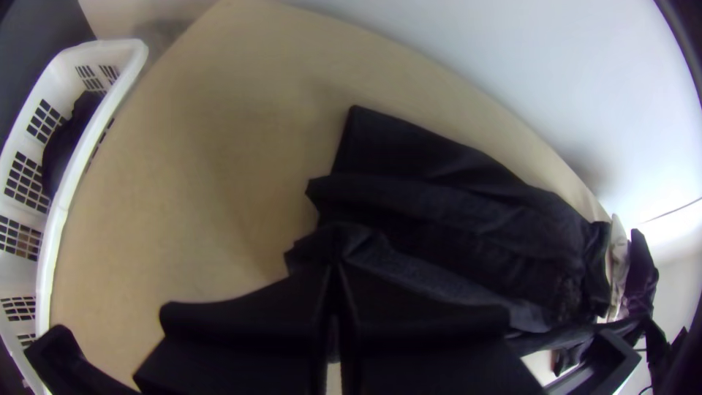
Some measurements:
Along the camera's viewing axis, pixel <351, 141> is 24.1 centimeters out.
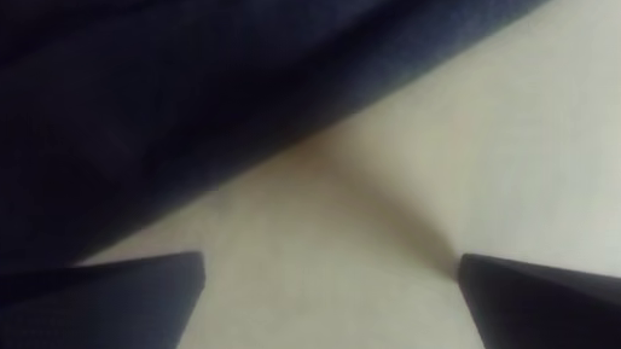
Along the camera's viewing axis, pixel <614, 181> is 10.4 centimeters out.
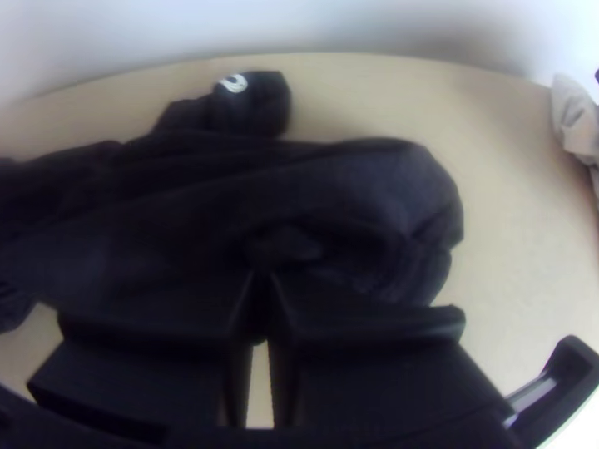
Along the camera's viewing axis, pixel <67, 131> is 27.5 centimeters out.
